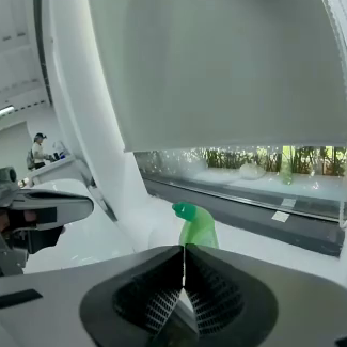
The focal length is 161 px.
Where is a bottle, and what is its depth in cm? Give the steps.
Position in the image: (198, 224)
Endpoints: (183, 227), (214, 222)
Size in the image = sqrt((214 - 183)**2 + (227 - 222)**2) = 31 px
Physical size ~ 6.1 cm
Depth = focal length * physical size / size in the image = 161 * 6.1 / 31 = 31.7 cm
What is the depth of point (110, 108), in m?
0.729
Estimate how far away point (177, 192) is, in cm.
79.1
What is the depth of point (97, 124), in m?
0.712
